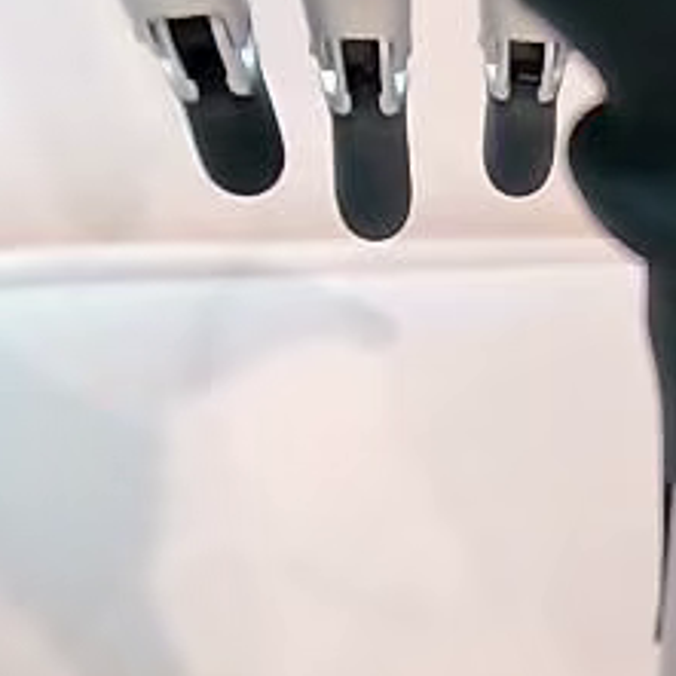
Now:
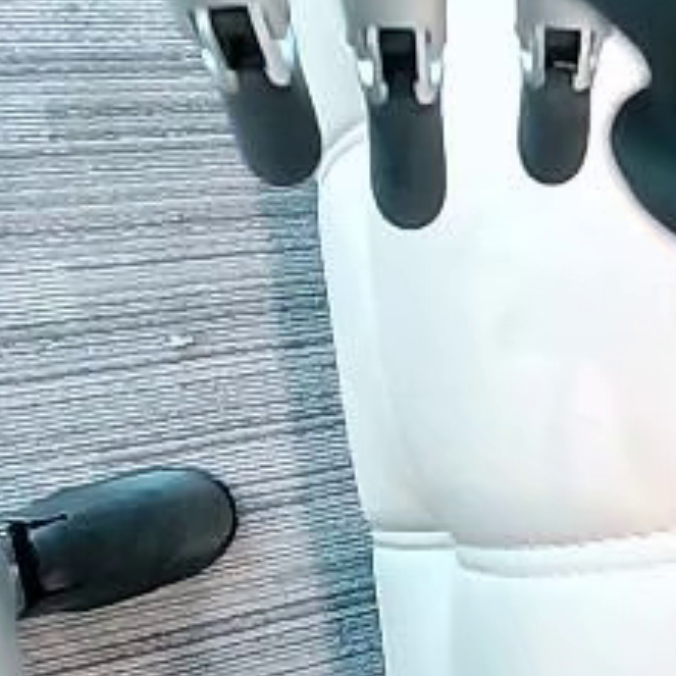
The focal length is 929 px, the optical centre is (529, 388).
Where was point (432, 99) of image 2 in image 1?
moved
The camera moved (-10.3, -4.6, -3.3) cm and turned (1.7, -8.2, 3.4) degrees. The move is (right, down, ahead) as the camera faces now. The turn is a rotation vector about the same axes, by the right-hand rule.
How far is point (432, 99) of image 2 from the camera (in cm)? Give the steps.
Same point in image 1: it moved, so can't triangulate
Depth ≈ 17.3 cm
